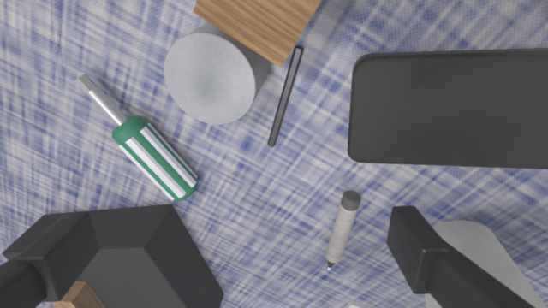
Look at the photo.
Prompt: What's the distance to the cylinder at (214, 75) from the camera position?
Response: 148 millimeters

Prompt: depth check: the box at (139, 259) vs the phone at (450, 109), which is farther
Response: the box

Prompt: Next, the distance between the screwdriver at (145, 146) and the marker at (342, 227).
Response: 152 millimeters

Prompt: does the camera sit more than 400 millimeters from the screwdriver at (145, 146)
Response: no

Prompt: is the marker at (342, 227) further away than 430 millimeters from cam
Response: no

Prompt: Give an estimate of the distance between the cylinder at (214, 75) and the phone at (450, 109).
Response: 129 millimeters

